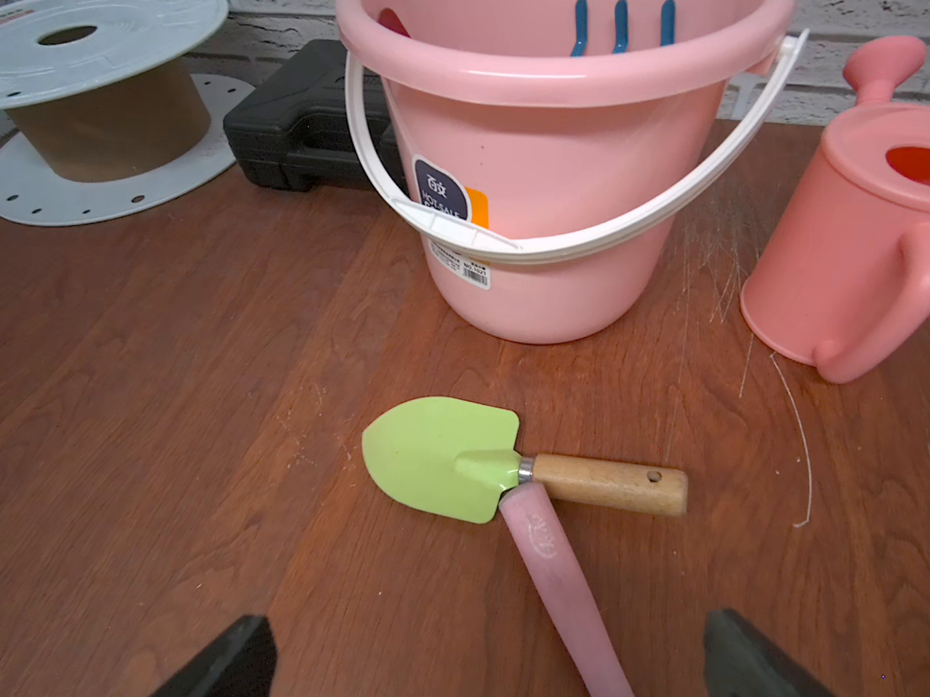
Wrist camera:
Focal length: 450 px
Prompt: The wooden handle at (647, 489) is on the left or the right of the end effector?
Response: right

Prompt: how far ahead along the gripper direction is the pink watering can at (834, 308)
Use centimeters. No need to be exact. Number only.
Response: 19

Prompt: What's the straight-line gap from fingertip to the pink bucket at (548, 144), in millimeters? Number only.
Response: 170

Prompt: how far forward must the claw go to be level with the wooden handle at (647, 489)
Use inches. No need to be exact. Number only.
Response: 5

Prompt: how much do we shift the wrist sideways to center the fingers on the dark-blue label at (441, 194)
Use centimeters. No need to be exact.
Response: 3 to the left

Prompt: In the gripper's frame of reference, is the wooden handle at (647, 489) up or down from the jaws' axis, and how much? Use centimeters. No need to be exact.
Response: 6 down

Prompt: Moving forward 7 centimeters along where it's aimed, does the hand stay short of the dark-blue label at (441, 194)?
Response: Yes

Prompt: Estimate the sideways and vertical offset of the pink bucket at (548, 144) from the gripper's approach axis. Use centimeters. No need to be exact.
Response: 2 to the right / 9 up

